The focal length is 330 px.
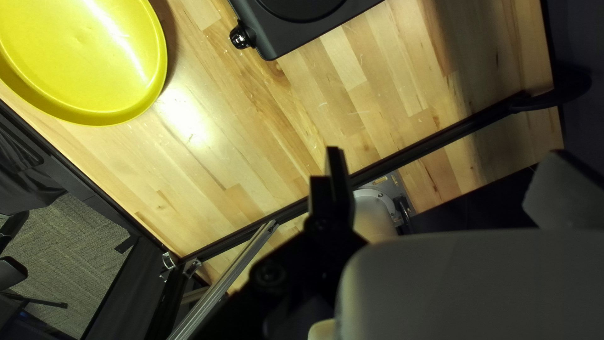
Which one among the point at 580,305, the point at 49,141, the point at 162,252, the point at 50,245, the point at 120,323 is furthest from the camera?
the point at 50,245

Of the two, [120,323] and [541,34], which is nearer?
[541,34]

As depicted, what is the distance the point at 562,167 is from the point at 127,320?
1.473 metres

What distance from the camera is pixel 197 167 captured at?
59.5 centimetres

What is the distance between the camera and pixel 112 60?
487mm

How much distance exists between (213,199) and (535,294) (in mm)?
608

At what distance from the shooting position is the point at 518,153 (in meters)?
0.611

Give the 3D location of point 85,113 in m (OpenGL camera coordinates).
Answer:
(-0.335, 0.086, -0.522)

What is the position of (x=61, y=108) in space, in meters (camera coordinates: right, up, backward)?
(-0.366, 0.092, -0.513)

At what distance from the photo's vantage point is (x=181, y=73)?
19.89 inches

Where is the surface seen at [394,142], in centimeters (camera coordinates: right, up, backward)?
(16.8, 4.6, -58.7)

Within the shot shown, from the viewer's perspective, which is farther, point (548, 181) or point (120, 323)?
point (120, 323)

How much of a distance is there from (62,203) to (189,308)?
1.455 metres

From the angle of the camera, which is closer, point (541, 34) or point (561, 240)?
point (561, 240)

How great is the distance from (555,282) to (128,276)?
68.38 inches

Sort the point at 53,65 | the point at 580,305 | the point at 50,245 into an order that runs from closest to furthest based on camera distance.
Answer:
the point at 580,305 → the point at 53,65 → the point at 50,245

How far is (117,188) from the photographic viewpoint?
24.04 inches

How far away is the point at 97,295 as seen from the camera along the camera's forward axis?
2148 millimetres

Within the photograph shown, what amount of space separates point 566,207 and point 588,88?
20.82 inches

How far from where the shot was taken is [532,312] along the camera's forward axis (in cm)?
6.1

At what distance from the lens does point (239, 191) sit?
0.627 metres

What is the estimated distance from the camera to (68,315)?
2.248 meters

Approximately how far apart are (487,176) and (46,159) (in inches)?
31.10
